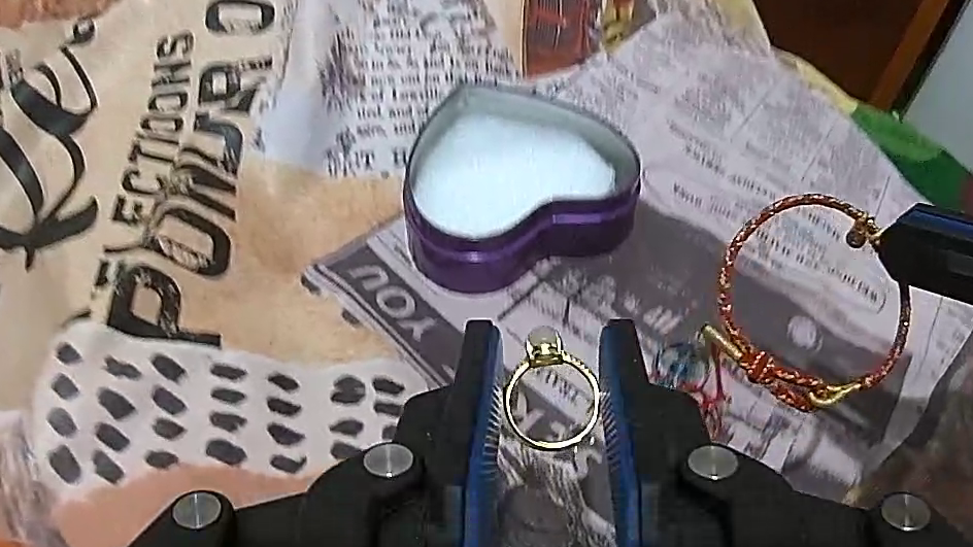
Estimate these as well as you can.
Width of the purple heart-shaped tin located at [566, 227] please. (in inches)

3.8 in

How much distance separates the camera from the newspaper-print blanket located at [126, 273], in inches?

6.9 in

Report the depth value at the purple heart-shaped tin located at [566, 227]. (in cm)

25.7 cm

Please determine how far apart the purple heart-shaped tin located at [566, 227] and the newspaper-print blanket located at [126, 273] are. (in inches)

6.7 in

